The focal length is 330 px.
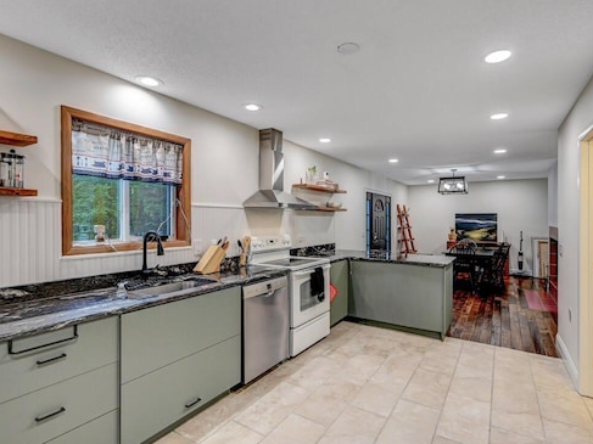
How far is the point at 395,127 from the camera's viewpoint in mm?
3799

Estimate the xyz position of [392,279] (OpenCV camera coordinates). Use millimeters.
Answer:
(1198, 709, 4106)

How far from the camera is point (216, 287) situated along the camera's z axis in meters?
2.47

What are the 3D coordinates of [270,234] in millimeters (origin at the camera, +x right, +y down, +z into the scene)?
(-307, 151, 4133)

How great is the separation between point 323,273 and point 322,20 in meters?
2.54

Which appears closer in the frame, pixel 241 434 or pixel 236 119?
pixel 241 434

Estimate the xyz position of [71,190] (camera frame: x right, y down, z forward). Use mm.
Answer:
(-1514, -213, 2297)

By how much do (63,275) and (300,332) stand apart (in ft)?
6.75

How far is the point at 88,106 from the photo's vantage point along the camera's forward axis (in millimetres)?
2408

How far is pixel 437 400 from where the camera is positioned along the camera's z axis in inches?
99.4

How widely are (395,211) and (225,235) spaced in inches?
238

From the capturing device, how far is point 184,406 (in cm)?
226

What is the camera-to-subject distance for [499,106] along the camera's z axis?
3047 millimetres

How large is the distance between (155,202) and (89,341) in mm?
1507

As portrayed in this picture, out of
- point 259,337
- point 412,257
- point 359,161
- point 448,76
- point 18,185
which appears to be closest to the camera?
point 18,185

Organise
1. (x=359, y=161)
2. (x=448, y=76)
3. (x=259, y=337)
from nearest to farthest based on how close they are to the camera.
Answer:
(x=448, y=76) → (x=259, y=337) → (x=359, y=161)

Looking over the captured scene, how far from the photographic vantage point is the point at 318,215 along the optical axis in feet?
16.9

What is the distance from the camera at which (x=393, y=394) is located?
8.59 ft

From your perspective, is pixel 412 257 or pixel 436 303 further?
pixel 412 257

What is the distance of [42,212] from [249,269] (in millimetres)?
1709

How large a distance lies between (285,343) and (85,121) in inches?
96.6

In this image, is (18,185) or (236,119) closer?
(18,185)

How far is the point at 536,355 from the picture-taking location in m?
3.31
